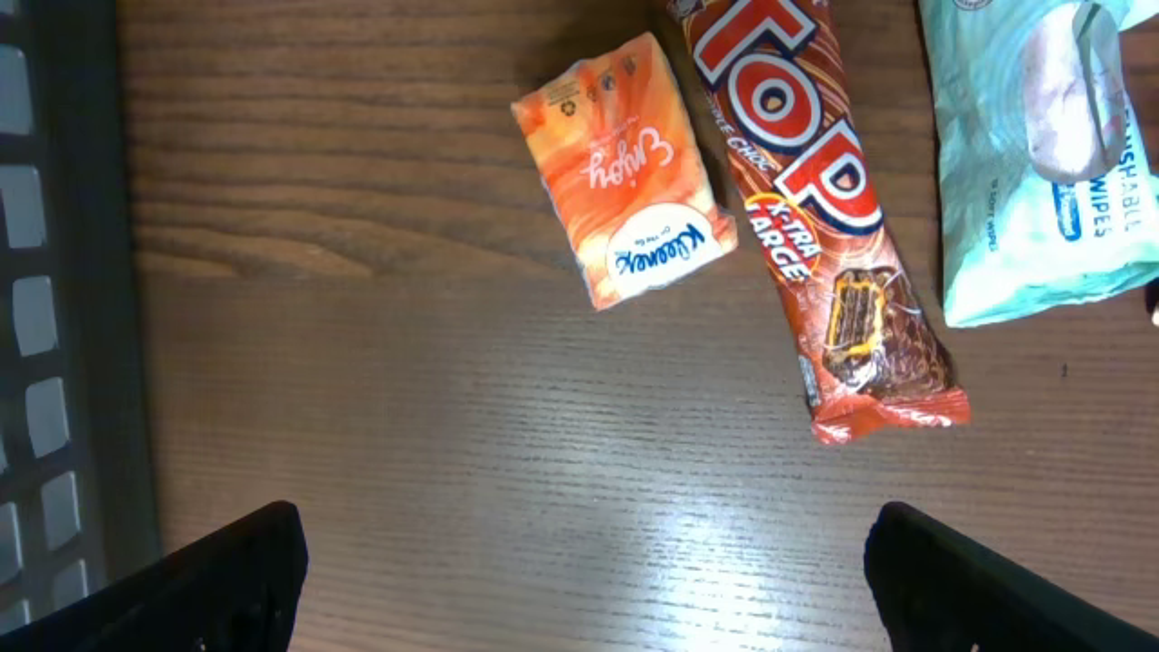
If y counts upward from the bottom of the image, does min(y of the orange packet at x=605, y=127, y of the pale green packet at x=1053, y=243) equal the y of the orange packet at x=605, y=127? -> no
Is it accurate to tell a viewer of this photo that the orange packet at x=605, y=127 sits on the right side of the pale green packet at x=1053, y=243? -> no
Which way would a fan aimed from the pale green packet at x=1053, y=243 at the orange packet at x=605, y=127 push the air, right or left as seen by the camera? -> left
